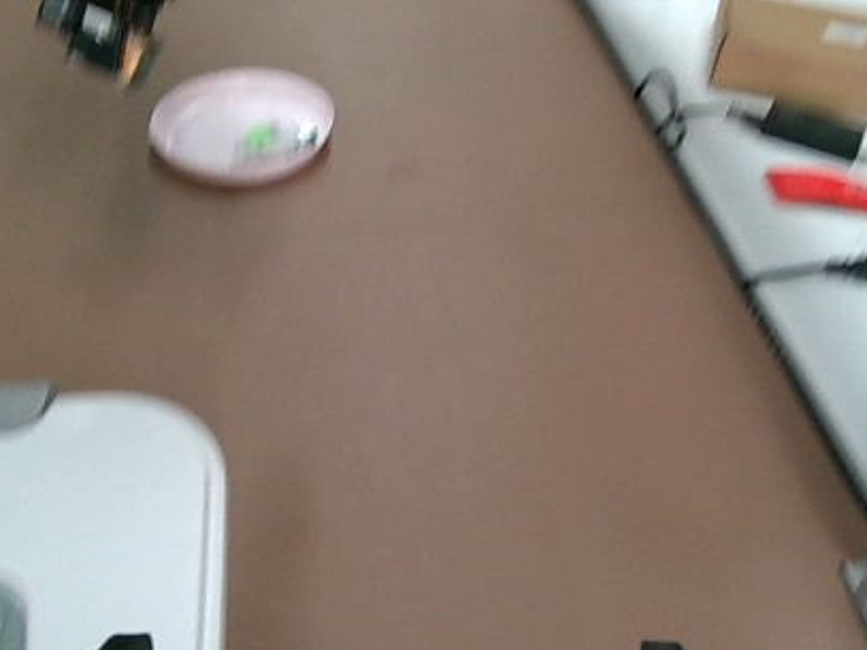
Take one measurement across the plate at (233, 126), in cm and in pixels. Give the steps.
True size ≈ 18.1 cm
Edges: (150, 126), (331, 126)
Size in pixels = 331 - 150 = 181 px
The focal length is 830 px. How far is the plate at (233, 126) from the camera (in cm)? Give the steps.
Distance from the camera = focal length * true size / size in pixels = 830 * 18.1 / 181 = 83.0 cm
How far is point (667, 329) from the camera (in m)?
0.71
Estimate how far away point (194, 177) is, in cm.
80.5
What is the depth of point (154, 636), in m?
0.35
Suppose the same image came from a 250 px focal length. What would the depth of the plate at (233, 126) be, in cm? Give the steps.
Distance from the camera = focal length * true size / size in pixels = 250 * 18.1 / 181 = 25.0 cm
